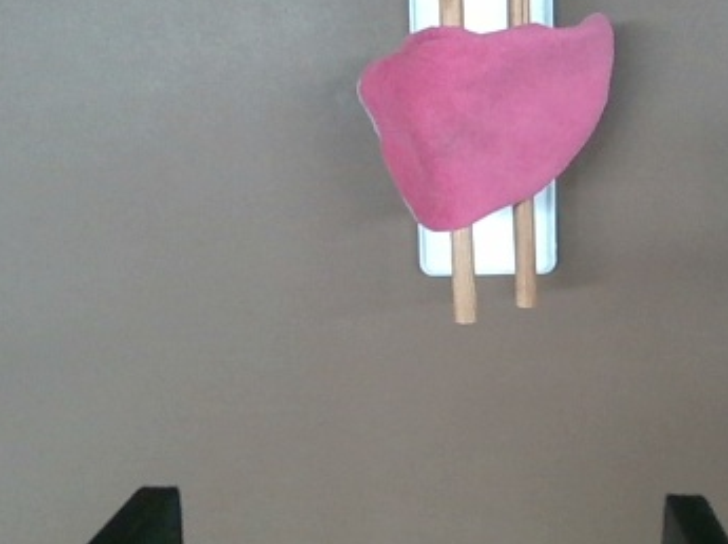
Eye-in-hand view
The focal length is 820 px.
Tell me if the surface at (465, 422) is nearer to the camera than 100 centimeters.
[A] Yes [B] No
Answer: A
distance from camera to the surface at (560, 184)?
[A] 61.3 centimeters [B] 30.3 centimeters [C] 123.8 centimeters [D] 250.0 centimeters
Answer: A
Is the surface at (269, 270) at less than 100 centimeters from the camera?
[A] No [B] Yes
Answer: B
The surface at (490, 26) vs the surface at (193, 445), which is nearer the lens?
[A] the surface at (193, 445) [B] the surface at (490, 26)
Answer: B
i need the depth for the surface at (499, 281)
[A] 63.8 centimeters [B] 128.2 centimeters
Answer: A
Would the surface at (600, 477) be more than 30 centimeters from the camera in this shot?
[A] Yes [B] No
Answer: A
